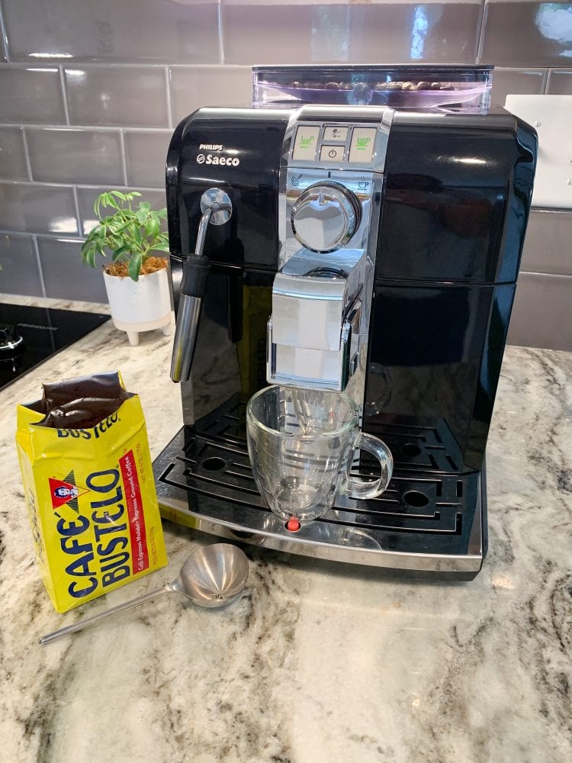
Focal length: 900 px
How much jaw opening does the café bustelo package near (x=89, y=488) require? Roughly is fine. -> ~8 cm.
Measure how far the drip tray near (x=345, y=529) and the metal espresso spoon near (x=192, y=581) are from each other. Roughly is fine. -> ~11 cm.
ok so the drip tray near (x=345, y=529) or the metal espresso spoon near (x=192, y=581), which is the big one -> The drip tray.
Longest side of the transparent hopper lid near (x=374, y=86) — how long? Roughly is fine. -> ~18 cm.
What distance is the drip tray near (x=345, y=529) from the camera at? Roughly is fine. -> ~62 cm.
